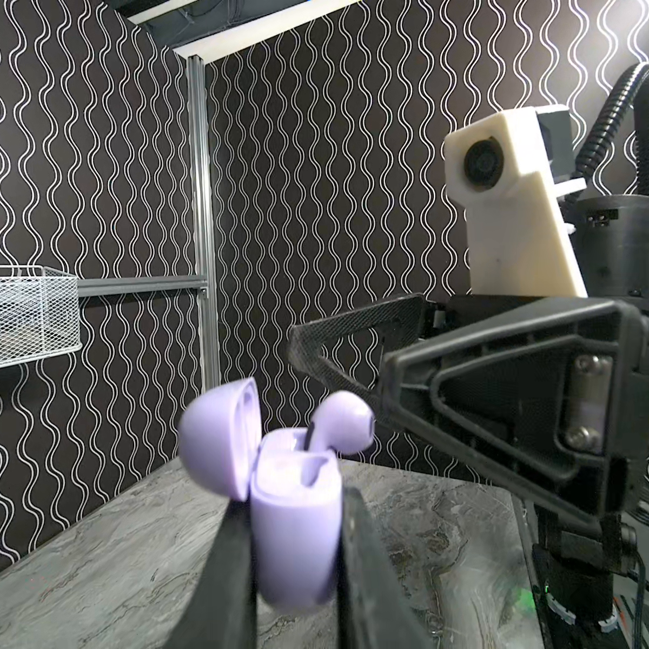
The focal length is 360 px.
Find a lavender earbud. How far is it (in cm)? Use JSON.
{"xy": [344, 417], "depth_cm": 8.8}
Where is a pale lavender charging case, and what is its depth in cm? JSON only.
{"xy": [297, 528], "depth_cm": 7.2}
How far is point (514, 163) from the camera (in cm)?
14.5
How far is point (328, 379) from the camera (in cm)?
15.8
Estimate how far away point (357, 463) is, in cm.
81.4
